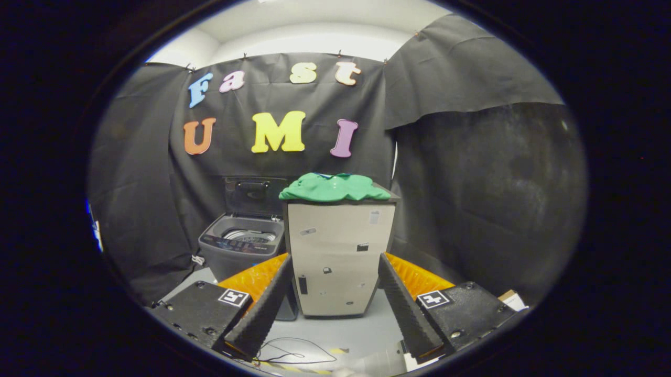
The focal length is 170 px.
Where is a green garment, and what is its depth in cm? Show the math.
Location: (334, 187)
Endpoints: (287, 186), (386, 190)
Span in the image = sqrt((386 - 287)^2 + (190 - 186)^2) = 99 px
True span: about 34.3 cm
Depth = focal length * true span / span in the image = 170 * 34.3 / 99 = 58.9 cm
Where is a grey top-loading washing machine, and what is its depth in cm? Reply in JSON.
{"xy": [242, 246], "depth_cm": 56.7}
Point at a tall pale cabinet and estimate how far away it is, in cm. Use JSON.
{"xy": [338, 257], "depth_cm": 61.4}
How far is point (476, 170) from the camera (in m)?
0.486
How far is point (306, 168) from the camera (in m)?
1.134
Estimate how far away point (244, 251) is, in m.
0.536
